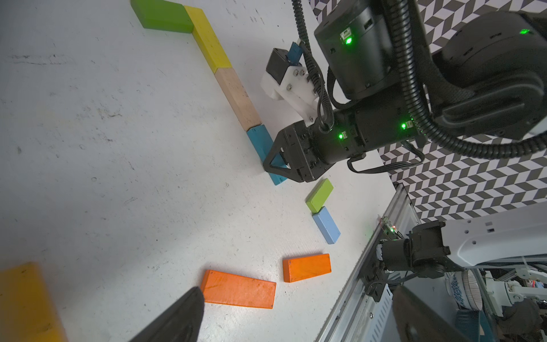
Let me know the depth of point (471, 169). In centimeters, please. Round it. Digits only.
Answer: 53
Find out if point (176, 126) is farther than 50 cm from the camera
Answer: No
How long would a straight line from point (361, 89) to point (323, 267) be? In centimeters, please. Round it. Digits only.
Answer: 25
